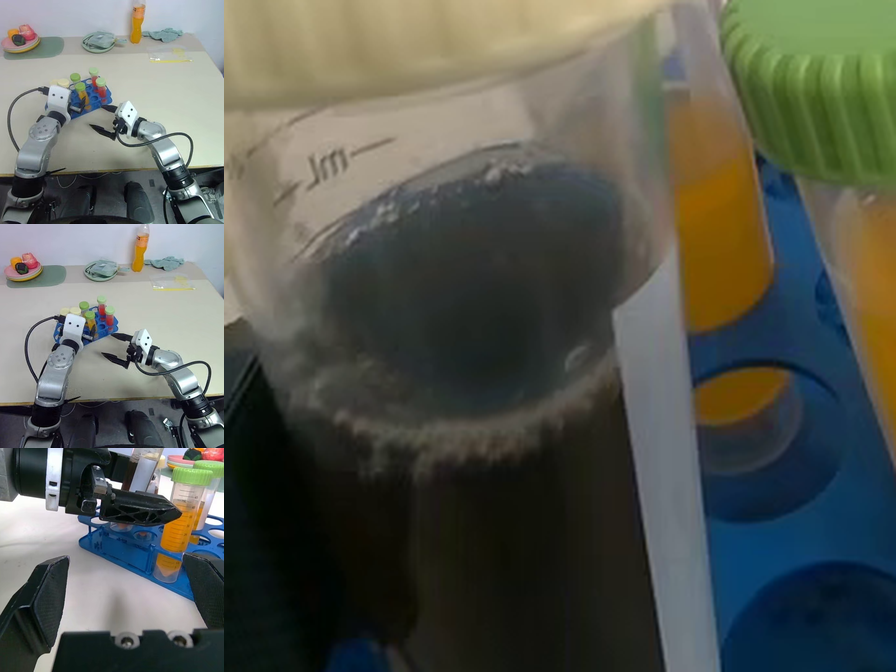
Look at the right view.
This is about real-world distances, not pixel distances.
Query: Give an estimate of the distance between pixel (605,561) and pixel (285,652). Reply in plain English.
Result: distance from pixel (605,561) to pixel (285,652) is roughly 1.0 inches
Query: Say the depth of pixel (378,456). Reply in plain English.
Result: From where the picture was taken, pixel (378,456) is about 2.5 inches away.
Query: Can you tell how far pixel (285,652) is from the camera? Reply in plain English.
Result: The camera is separated from pixel (285,652) by 3.0 inches.
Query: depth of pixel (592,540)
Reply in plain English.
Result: The photo places pixel (592,540) at a depth of 2.6 inches.
